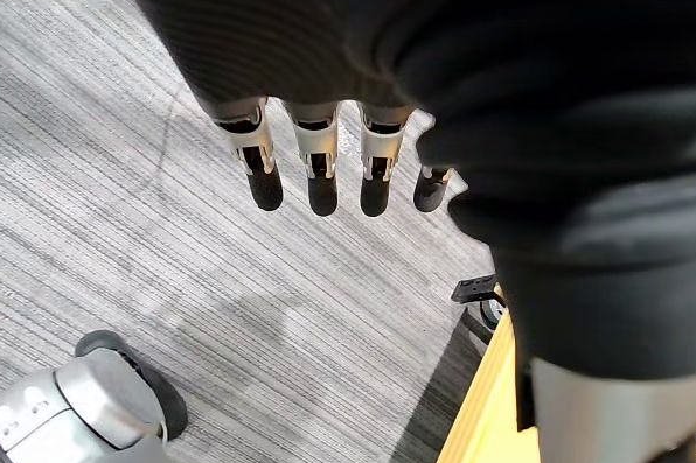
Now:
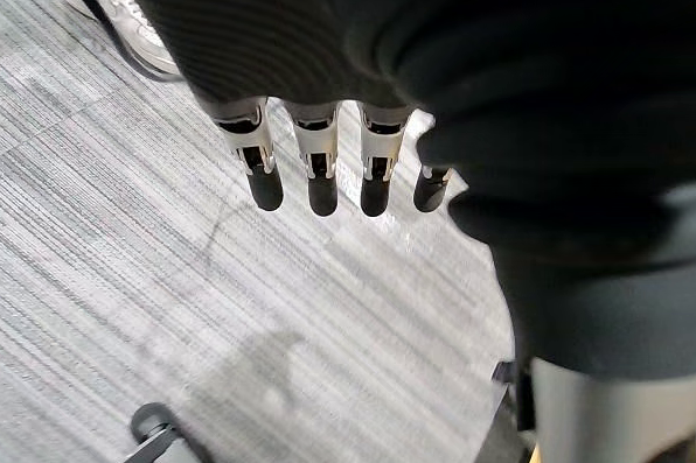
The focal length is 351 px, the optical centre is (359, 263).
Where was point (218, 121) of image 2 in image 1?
on the gripper
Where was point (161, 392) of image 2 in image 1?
[106, 321]
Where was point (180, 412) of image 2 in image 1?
[129, 339]
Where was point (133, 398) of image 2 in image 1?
[76, 327]
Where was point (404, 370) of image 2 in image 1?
[364, 293]
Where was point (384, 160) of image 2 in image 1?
on the gripper
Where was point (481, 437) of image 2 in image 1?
[439, 353]
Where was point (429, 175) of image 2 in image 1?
on the gripper
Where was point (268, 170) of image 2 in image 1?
on the gripper
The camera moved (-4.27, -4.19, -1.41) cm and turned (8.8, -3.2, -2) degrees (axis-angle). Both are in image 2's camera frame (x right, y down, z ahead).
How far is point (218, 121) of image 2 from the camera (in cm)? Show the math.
Match in image 1: it moves with the camera, so can't triangulate
Depth ~ 11.2 cm
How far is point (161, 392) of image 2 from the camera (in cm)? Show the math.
Match in image 1: (106, 321)
Lens distortion: small
With the camera's turn undone = (106, 321) rotated by (-8.8, 3.2, 2) degrees = (124, 366)
Disparity in x = 124 - 161 = -37 px
Pixels from centre = 124 - 359 = -235 px
Depth = (focal length * move right - pixels from centre * move ahead) / disparity = (351 * (-4.27) - (-235) * (-1.41)) / (-37) = (-1498.77 - 331.35) / (-37) = -1830.12 / (-37) = 49.5 cm
